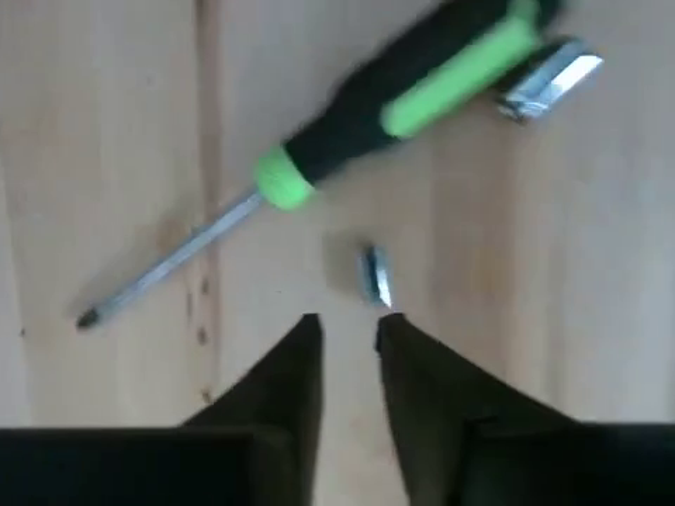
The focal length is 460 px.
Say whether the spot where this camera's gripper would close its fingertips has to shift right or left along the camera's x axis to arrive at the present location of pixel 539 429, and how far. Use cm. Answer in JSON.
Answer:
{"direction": "right", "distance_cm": 2.1}

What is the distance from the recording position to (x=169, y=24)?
17.2 cm

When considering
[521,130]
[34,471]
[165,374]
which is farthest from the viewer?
[165,374]

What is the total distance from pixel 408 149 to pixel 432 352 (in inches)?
4.08

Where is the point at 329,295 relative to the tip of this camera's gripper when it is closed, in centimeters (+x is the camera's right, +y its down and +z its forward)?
(-0.8, -0.2, 7.2)

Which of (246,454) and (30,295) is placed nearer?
(246,454)

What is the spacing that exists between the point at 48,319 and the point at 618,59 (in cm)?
24.6

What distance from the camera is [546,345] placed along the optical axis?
17.6cm

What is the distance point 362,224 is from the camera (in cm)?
17.6

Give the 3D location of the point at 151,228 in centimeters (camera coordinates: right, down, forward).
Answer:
(-7.7, -1.0, 18.4)

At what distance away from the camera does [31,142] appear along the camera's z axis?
18.4 cm

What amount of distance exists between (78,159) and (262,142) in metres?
0.079

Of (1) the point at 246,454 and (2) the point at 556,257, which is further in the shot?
(2) the point at 556,257

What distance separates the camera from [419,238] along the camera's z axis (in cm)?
17.5

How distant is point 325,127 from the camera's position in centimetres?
15.2

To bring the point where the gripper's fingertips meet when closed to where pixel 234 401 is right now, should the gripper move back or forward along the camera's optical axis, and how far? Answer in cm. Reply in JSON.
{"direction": "back", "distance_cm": 4.5}

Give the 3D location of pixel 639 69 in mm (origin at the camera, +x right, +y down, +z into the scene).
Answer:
(102, -63, 160)

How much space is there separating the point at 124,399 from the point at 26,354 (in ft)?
0.166

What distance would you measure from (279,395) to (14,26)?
201mm

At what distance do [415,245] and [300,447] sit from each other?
121 mm

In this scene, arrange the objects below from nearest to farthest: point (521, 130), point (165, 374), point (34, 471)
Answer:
1. point (34, 471)
2. point (521, 130)
3. point (165, 374)

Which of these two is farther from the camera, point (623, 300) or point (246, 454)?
point (623, 300)

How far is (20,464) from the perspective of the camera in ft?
0.112

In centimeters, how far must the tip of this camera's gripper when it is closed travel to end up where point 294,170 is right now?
6.7

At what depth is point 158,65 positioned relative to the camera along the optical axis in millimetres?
174

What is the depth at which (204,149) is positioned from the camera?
0.582 feet

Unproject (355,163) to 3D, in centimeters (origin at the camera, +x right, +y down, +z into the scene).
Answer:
(0.6, -3.4, 17.3)
